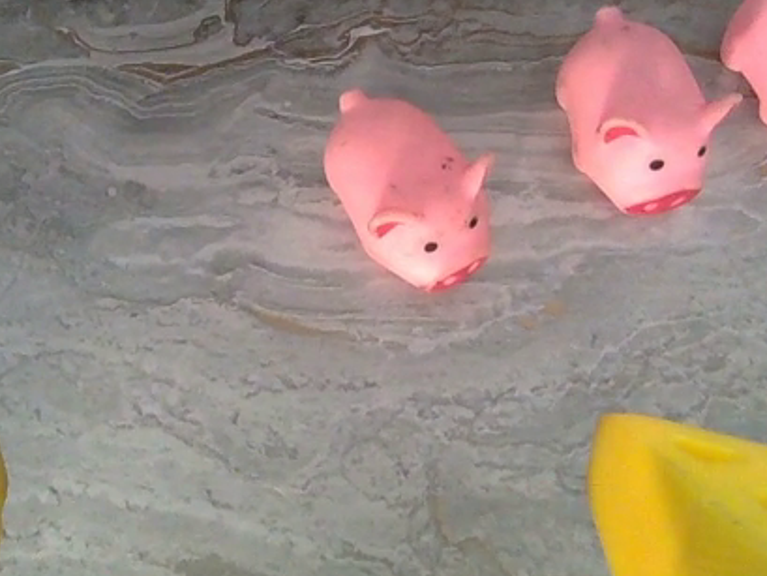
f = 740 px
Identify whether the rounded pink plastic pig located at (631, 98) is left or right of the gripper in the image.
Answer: right
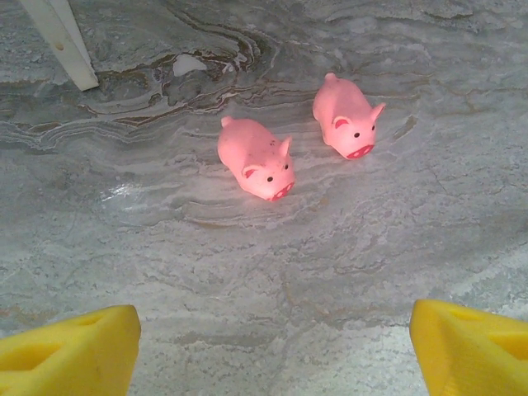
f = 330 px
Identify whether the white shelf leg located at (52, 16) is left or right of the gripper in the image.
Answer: left
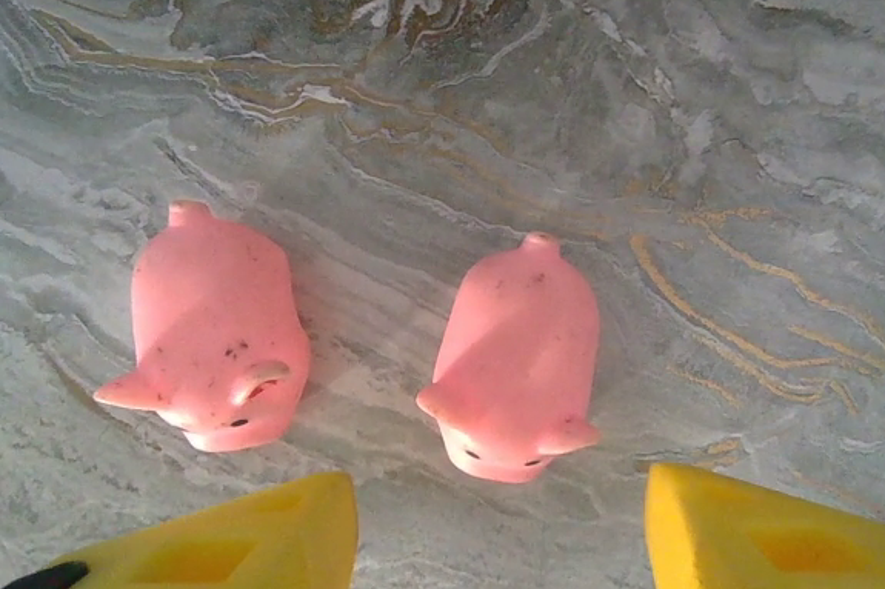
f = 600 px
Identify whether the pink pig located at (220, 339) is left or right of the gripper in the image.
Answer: left
